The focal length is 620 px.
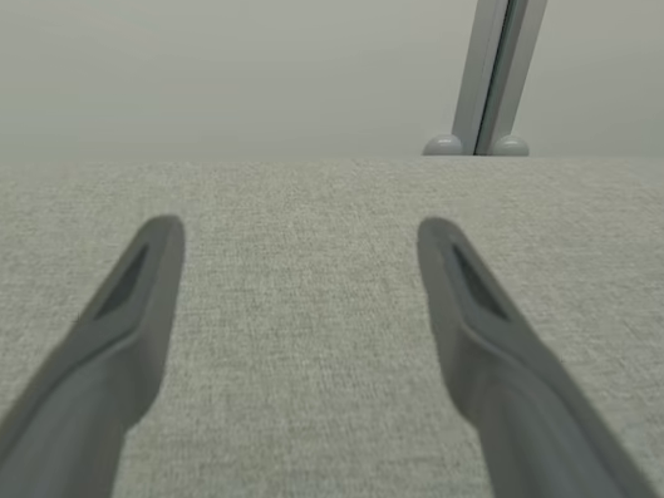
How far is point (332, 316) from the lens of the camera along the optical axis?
0.640 ft

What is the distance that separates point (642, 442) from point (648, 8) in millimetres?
543

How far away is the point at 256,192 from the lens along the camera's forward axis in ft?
0.870

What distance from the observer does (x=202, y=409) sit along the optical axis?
161 millimetres

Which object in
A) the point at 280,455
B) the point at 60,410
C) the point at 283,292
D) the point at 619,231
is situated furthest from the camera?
the point at 619,231

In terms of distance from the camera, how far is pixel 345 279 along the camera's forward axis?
21.2 centimetres

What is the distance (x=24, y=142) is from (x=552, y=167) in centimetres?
48.5

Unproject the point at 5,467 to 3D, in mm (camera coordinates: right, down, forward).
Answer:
(-33, 22, 64)

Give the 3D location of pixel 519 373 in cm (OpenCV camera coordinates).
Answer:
(2.2, 1.5, 7.5)

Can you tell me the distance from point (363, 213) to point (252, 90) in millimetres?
355

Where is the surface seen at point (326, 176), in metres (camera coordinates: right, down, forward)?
(-0.002, -0.033, 0.283)

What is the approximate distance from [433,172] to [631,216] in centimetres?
8.6

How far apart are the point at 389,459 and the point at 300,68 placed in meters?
0.467

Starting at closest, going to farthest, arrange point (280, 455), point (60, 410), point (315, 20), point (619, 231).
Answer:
point (60, 410), point (280, 455), point (619, 231), point (315, 20)

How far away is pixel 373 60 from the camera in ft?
1.864

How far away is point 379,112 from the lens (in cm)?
60.0

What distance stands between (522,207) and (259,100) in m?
0.370

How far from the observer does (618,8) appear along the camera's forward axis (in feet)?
1.864

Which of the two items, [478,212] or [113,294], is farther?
[478,212]

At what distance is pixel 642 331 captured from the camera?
196 mm

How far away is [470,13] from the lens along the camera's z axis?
55.4 centimetres

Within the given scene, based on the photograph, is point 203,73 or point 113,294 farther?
point 203,73

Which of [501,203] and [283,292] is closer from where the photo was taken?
[283,292]
